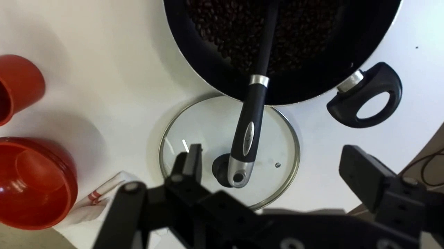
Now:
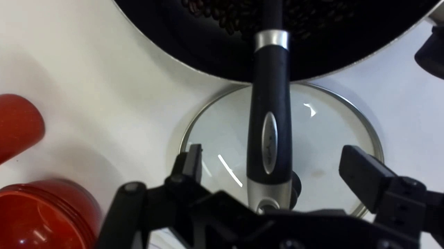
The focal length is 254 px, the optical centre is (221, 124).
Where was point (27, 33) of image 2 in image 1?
[55, 11]
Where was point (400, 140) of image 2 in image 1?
[311, 150]
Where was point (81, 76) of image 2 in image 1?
[95, 57]
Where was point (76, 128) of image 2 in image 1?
[75, 98]
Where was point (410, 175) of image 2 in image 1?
[313, 172]
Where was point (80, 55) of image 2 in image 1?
[99, 42]
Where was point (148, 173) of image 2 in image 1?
[131, 144]
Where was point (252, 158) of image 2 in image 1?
[236, 145]
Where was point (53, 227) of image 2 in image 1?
[27, 181]
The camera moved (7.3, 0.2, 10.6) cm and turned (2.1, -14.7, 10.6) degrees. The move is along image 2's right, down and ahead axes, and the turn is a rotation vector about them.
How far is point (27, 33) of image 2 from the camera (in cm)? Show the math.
Same point in image 1: (55, 11)
Lens distortion: small
With the camera's turn undone = (55, 11) rotated by (-2.1, 14.7, -10.6) degrees = (123, 58)
Disparity in x = 123 - 27 = 96 px
Pixels from centre = 123 - 221 = -98 px
Depth = (focal length * move right - pixels from centre * move ahead) / disparity = (254 * 7.3 - (-98) * 10.6) / 96 = (1854.2 - (-1038.8)) / 96 = 2893 / 96 = 30.1 cm
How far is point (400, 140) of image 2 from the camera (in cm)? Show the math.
Same point in image 1: (311, 150)
Lens distortion: small
With the camera's turn undone = (311, 150) rotated by (-2.1, 14.7, -10.6) degrees = (399, 138)
Disparity in y = 138 - 140 = -2 px, too small to triangulate
Depth by eye ≈ 28.8 cm
